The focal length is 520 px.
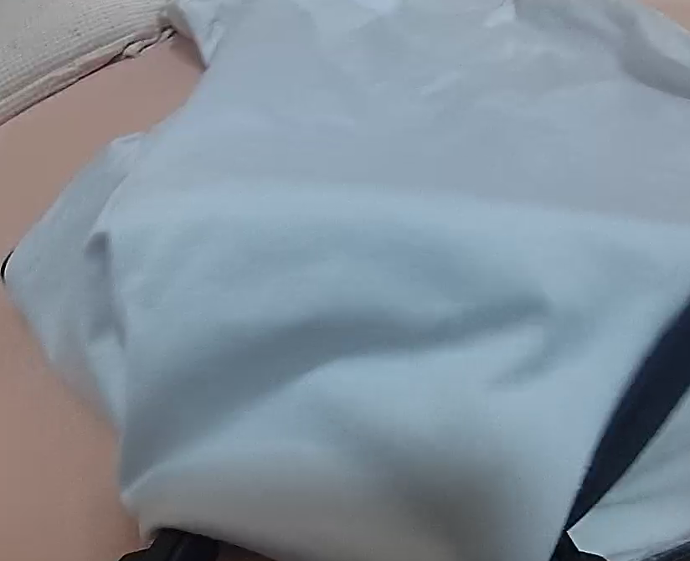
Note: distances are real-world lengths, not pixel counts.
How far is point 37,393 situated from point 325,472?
132 millimetres

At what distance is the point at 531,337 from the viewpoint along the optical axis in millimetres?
93

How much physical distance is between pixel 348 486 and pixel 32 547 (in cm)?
11.3

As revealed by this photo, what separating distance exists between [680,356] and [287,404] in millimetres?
86

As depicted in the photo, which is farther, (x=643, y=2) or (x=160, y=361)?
(x=643, y=2)

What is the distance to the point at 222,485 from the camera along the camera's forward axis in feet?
0.288

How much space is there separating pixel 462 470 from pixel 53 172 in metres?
0.280

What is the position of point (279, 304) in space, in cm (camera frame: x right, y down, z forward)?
(-1.2, 0.4, 9.4)

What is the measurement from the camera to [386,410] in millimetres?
87

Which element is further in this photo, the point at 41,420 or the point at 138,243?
the point at 41,420

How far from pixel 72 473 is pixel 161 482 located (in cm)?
7.0

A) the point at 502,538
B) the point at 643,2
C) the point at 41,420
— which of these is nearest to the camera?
the point at 502,538

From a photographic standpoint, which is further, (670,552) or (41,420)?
(41,420)

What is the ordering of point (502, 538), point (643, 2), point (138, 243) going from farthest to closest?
point (643, 2) > point (138, 243) > point (502, 538)

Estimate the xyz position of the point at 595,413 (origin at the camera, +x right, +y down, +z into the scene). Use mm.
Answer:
(49, 24, 88)

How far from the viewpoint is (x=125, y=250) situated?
0.101 meters

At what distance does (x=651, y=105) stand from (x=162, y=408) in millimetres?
231

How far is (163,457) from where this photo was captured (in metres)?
0.093

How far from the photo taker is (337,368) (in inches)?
3.64

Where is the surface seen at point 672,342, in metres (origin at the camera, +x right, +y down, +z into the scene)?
(0.073, 0.011, 0.097)

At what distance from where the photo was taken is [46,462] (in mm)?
140

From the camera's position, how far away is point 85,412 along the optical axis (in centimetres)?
15.1

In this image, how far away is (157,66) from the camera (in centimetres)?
33.3
